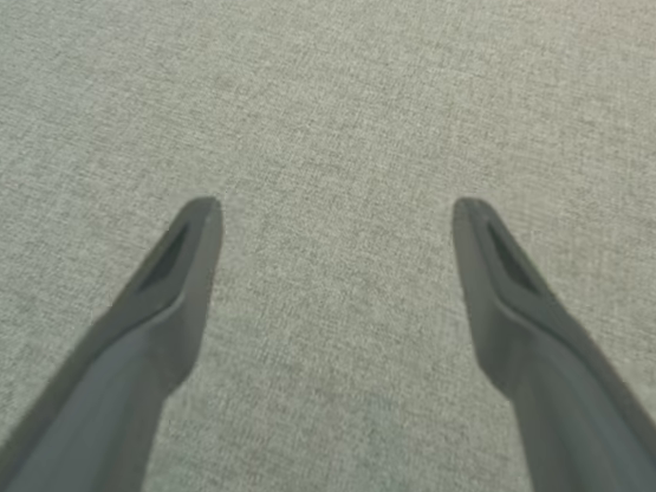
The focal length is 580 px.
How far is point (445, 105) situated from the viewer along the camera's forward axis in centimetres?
20.6

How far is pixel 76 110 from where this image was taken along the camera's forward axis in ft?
0.645

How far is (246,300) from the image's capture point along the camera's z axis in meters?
0.167

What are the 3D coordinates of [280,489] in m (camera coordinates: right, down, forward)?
(-0.011, 0.059, 0.148)

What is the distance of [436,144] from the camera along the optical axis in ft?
0.642

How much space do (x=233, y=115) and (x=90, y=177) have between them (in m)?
0.052

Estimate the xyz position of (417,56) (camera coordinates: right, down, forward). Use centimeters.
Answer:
(3.6, -7.4, 21.9)

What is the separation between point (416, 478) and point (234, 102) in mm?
132

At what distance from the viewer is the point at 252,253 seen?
0.173 m

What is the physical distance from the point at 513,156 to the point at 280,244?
0.279 feet

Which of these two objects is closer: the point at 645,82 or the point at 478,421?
the point at 478,421

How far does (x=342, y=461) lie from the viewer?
0.151 m

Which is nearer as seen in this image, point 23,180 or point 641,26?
point 23,180

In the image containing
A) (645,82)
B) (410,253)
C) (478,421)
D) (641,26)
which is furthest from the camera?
(641,26)

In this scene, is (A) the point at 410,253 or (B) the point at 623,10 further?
(B) the point at 623,10

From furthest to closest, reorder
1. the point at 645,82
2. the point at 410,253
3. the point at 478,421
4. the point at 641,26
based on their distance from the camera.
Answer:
1. the point at 641,26
2. the point at 645,82
3. the point at 410,253
4. the point at 478,421

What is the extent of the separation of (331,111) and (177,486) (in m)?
0.126

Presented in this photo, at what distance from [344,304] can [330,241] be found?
2.0 centimetres

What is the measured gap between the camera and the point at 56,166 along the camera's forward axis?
0.185 metres

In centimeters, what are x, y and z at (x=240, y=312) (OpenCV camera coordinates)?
(-2.4, 1.8, 16.5)

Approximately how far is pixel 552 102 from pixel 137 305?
0.590ft

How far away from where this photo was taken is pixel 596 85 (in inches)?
8.50

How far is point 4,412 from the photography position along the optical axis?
0.499 feet
